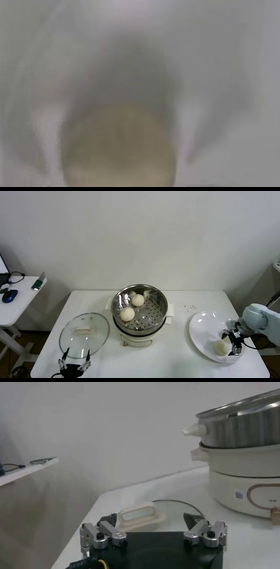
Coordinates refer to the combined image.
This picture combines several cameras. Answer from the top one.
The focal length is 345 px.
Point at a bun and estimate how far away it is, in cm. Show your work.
Position in the image: (119, 163)
Edges: (61, 163), (175, 163)
Span in pixels = 175 - 61 = 114 px
True span ≈ 8.4 cm
Depth = focal length · true span / span in pixels = 345 · 8.4 / 114 = 25.4 cm
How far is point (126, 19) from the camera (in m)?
0.243
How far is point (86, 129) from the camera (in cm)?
25.0
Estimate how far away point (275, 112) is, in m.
0.257
